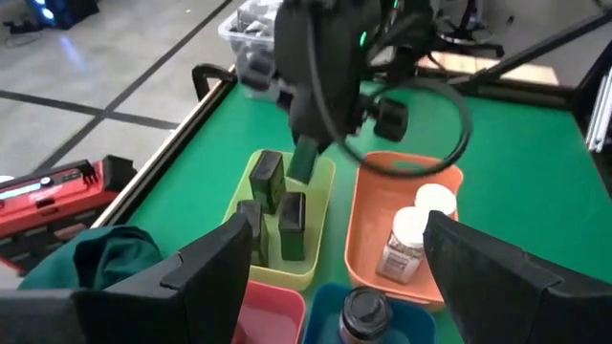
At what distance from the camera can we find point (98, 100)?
2194mm

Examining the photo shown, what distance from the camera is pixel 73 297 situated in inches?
1.37

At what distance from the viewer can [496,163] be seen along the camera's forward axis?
1.795 feet

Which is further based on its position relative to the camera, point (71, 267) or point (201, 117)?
point (201, 117)

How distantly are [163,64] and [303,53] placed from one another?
2.73m

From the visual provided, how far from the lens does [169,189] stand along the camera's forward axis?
51.1 centimetres

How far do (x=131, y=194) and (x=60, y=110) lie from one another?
2231mm

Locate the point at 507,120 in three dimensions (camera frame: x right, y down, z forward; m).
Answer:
(0.405, -0.113, 0.627)

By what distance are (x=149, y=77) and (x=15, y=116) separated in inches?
35.05

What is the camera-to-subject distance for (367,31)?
217 mm

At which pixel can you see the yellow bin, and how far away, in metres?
(320, 186), 0.497 metres

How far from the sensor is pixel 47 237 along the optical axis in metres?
1.15

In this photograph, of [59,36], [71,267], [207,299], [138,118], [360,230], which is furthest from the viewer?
[59,36]

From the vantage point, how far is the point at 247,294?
1.171ft

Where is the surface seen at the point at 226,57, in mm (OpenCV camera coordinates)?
(-690, -989, 2583)

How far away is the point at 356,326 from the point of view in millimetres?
273

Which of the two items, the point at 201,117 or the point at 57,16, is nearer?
the point at 201,117

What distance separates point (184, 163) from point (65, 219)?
90.5 cm
